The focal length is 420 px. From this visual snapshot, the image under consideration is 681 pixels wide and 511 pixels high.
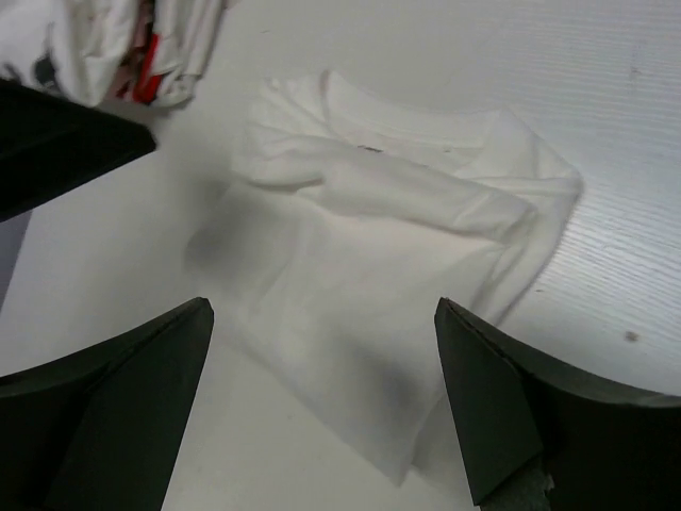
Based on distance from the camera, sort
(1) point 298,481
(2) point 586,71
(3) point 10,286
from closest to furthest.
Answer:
(2) point 586,71 < (1) point 298,481 < (3) point 10,286

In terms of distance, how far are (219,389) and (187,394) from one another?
0.29 m

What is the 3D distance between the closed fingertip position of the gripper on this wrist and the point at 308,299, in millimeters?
206

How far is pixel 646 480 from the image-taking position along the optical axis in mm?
53

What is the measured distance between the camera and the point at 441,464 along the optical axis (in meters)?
0.29

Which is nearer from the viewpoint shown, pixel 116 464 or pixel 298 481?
pixel 116 464

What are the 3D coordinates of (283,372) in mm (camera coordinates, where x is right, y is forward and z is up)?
(-49, 359, -95)

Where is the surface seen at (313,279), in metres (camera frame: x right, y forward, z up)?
(-0.023, 0.353, -0.015)

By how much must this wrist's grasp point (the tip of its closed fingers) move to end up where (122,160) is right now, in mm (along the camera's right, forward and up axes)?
(-104, 59, 68)

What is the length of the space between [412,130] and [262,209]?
0.15m

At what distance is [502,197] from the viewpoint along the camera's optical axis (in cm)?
28.2

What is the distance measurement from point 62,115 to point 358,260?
0.700ft

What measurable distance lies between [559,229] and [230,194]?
0.29m

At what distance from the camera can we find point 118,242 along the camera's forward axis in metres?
0.49

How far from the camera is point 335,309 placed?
0.34m

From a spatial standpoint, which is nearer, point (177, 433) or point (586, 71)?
point (177, 433)

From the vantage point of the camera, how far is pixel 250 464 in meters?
0.37

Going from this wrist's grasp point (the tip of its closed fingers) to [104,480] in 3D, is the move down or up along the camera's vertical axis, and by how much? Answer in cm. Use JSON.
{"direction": "down", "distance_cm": 2.7}

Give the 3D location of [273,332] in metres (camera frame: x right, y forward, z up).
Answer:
(-0.059, 0.368, -0.062)

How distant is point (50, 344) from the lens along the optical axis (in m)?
0.55

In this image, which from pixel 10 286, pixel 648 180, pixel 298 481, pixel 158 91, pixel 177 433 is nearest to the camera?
pixel 177 433

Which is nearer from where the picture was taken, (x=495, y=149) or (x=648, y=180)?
(x=648, y=180)

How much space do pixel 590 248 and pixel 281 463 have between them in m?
0.29

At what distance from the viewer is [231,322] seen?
1.295 feet

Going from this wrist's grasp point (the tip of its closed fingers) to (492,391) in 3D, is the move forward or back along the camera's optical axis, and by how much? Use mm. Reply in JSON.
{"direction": "back", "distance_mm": 54}

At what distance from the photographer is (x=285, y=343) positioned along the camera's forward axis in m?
0.36

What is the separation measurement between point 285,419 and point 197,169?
267 mm
